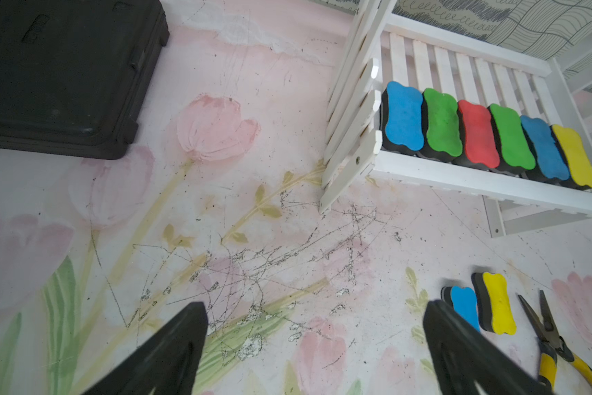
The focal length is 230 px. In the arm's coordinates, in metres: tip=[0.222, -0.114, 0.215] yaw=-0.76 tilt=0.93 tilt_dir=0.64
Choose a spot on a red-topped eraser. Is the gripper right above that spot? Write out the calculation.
Red-topped eraser: at (481, 152)
Going straight down, the gripper lands at: (278, 304)
Error right in the image ≈ 0.168 m
Error up in the image ≈ 0.122 m
Image right, in the arm's axes = (cos(yaw), sin(yaw)) = (cos(-0.76), sin(-0.76)) = (0.725, -0.689)
Image up, in the arm's axes = (-sin(yaw), cos(yaw)) = (0.689, 0.725)
Move = error right * image right + error up * image up = 0.168 * (0.725, -0.689) + 0.122 * (0.689, 0.725) = (0.206, -0.027) m
New position = tip + move = (0.222, -0.114) + (0.206, -0.027) = (0.428, -0.141) m
Distance to move = sqrt(0.206^2 + (-0.027)^2) = 0.208 m
Lined up (within 0.02 m)? 0.208 >= 0.02, so no
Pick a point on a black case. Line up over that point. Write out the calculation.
Black case: at (78, 37)
Going straight down, the gripper lands at: (278, 304)
Error right in the image ≈ -0.253 m
Error up in the image ≈ 0.260 m
Image right, in the arm's axes = (cos(yaw), sin(yaw)) = (cos(-0.76), sin(-0.76)) = (0.725, -0.689)
Image up, in the arm's axes = (-sin(yaw), cos(yaw)) = (0.689, 0.725)
Move = error right * image right + error up * image up = -0.253 * (0.725, -0.689) + 0.260 * (0.689, 0.725) = (-0.004, 0.363) m
New position = tip + move = (0.222, -0.114) + (-0.004, 0.363) = (0.218, 0.249) m
Distance to move = sqrt((-0.004)^2 + 0.363^2) = 0.363 m
Lined up before the move (within 0.02 m)? 0.363 >= 0.02, so no
